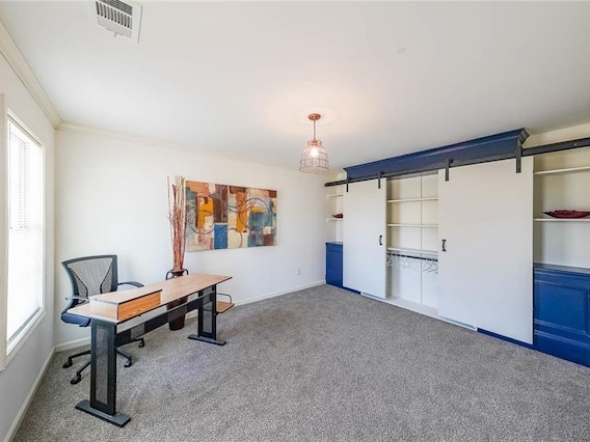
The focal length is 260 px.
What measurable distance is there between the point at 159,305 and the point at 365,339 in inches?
85.9

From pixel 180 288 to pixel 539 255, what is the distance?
12.9ft

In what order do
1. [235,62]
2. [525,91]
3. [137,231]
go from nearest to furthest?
[235,62] → [525,91] → [137,231]

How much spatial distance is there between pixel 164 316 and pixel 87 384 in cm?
85

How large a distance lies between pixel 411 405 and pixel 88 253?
344 centimetres

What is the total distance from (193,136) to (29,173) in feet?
4.93

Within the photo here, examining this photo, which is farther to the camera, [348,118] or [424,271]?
[424,271]

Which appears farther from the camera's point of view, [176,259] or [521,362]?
[176,259]

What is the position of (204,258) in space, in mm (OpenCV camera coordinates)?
(-1305, 546, 3728)

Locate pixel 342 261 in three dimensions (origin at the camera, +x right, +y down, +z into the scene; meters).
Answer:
(0.92, 0.80, 4.98)

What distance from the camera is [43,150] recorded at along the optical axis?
2.33 m

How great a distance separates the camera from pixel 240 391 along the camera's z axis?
2.06 metres

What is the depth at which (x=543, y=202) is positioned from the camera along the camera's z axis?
9.49 ft

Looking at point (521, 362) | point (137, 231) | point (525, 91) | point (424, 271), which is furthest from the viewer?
point (424, 271)

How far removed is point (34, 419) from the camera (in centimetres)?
180

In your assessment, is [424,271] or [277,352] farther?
[424,271]

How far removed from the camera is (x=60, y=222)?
2742mm

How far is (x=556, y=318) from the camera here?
2560 mm

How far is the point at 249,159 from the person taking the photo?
13.5 ft

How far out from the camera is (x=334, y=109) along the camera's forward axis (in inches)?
91.5

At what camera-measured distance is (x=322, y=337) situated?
2.98 metres

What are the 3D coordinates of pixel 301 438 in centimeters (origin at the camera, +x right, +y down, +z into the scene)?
(4, 137, 162)

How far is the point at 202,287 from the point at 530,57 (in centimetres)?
304
